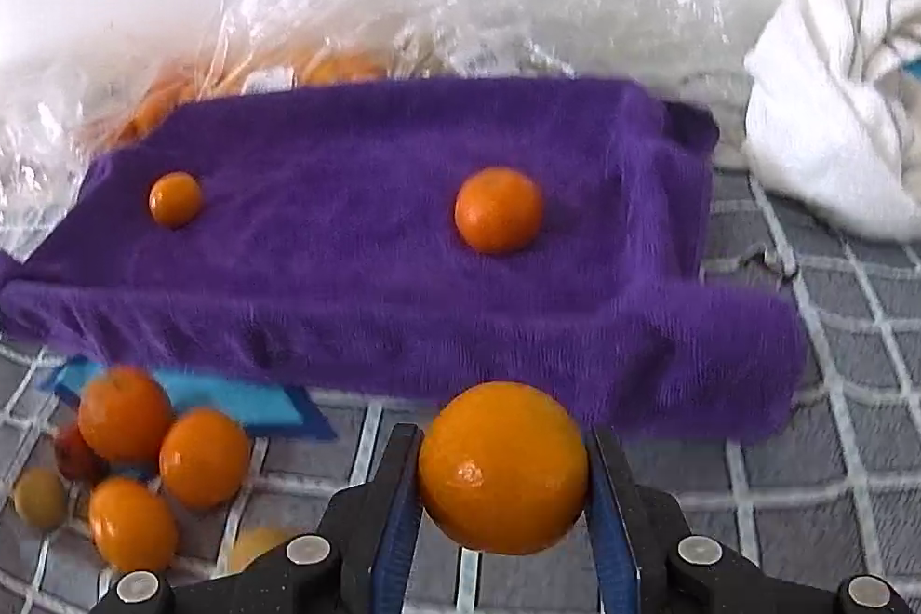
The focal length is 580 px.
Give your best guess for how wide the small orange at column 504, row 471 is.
3.1 centimetres
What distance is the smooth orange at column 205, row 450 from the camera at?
17.1 centimetres
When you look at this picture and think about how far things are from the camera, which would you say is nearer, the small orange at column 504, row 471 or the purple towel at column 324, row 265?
The small orange
